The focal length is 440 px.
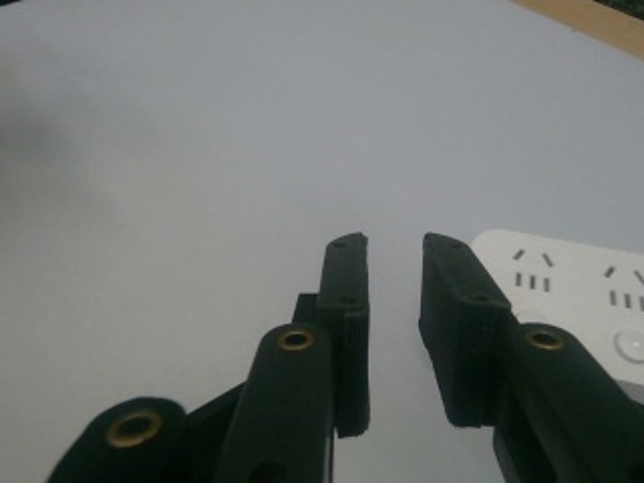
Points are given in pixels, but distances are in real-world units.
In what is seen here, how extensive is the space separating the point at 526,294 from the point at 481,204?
0.09 meters

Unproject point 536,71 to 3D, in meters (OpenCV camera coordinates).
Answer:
(0.173, -0.137, 0.341)

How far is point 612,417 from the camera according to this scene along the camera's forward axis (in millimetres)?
50

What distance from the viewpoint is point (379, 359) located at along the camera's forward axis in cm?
21.4

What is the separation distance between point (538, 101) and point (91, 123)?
337 mm

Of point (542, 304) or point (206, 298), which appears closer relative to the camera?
point (542, 304)

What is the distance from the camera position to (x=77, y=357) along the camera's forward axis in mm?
228

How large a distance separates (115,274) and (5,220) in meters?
0.09

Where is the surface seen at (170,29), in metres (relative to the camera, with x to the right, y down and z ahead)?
(-0.140, -0.197, 0.412)

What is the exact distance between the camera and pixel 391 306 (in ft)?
0.76

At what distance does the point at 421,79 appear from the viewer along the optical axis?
0.34 m

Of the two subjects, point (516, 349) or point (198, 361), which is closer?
point (516, 349)

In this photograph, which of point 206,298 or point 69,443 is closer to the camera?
point 69,443

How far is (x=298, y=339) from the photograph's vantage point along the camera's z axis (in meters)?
0.08

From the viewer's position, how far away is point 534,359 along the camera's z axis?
0.06m

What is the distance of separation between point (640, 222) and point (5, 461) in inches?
13.86

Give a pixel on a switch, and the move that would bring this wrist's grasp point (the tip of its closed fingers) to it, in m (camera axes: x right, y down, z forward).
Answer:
(632, 343), offset (0.115, 0.036, 0.064)

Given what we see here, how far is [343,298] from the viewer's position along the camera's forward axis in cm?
8.2
